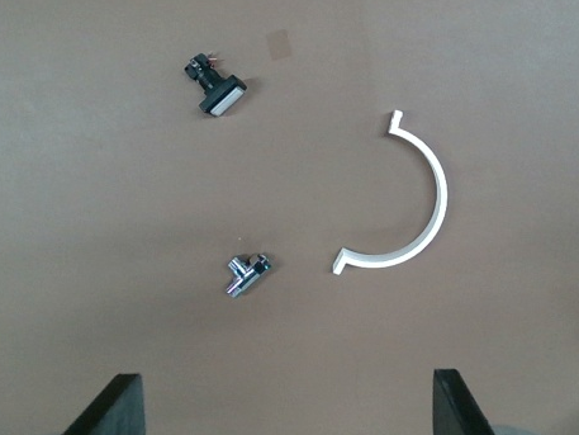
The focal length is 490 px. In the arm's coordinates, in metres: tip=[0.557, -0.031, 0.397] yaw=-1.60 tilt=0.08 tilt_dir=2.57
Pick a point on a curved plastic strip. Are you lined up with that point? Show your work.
Curved plastic strip: pixel (347, 258)
Spot straight below the gripper: (327, 197)
Gap right in the image ≈ 0.022 m
Gap up in the image ≈ -0.066 m
Image right, in the arm's axes = (cos(yaw), sin(yaw)) = (cos(-1.60), sin(-1.60)) = (-0.029, -1.000)
Image up, in the arm's axes = (-sin(yaw), cos(yaw)) = (1.000, -0.029)
Move = gap right × image right + gap up × image up = 0.022 × (-0.029, -1.000) + (-0.066) × (1.000, -0.029) = (-0.067, -0.020) m
Goal = tip + move = (0.557, -0.031) + (-0.067, -0.020) = (0.490, -0.051) m
Distance to move = √((-0.067)² + (-0.020)²) = 0.070 m
Lined up (within 0.02 m)? 0.070 ≥ 0.02, so no
